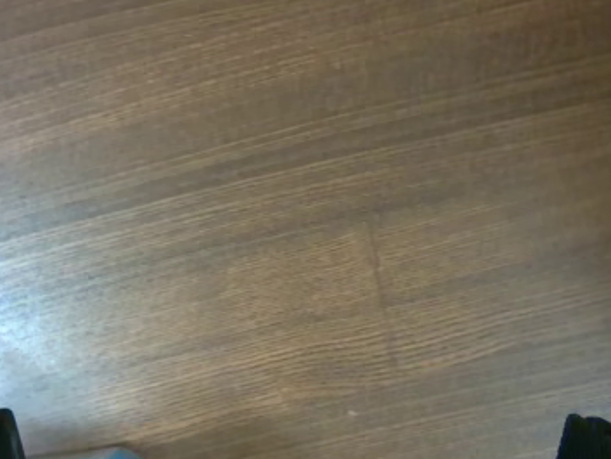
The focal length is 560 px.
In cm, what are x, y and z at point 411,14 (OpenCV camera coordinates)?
(7.0, -14.1, 37.0)

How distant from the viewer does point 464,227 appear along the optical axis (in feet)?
1.175

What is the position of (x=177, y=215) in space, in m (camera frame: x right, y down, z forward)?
(-0.083, -0.009, 0.364)

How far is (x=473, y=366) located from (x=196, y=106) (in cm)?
24.3

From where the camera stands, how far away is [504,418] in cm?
34.8

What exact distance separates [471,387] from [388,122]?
176 millimetres

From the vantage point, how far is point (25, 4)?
0.376 m

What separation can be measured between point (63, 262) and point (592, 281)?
0.339 metres

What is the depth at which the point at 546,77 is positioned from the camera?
0.365m

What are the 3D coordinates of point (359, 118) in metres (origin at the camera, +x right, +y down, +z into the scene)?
(0.035, -0.072, 0.365)

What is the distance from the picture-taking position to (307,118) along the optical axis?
366 millimetres

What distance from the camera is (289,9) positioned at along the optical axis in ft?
1.220

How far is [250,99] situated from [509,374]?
241 millimetres

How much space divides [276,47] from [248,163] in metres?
0.079

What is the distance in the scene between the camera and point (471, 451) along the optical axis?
0.347 metres

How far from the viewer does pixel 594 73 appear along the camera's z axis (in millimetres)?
364

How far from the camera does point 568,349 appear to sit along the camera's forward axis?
0.350 metres

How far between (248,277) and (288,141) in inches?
3.62
